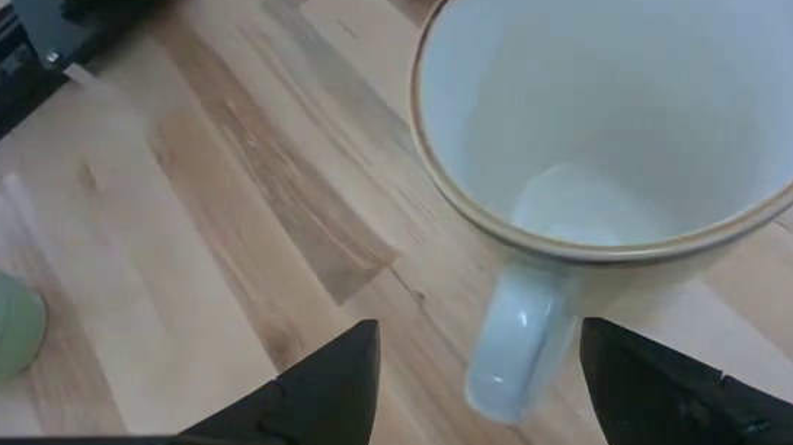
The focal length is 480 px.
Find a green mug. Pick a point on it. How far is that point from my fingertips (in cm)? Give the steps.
Where the fingertips would meet: at (480, 334), depth ≈ 10.9 cm
Green mug: at (5, 304), depth ≈ 25.9 cm
Forward = object depth - fingertip depth = 25.9 - 10.9 = 15.0 cm
Right of the fingertips ≈ -24.8 cm
Down from the fingertips ≈ 1.0 cm
Straight-line distance = sqrt(forward^2 + right^2 + down^2) = sqrt(15.0^2 + (-24.8)^2 + 1.0^2) = 29.0 cm
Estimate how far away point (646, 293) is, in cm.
19.9
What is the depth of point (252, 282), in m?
0.25
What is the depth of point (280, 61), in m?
0.30
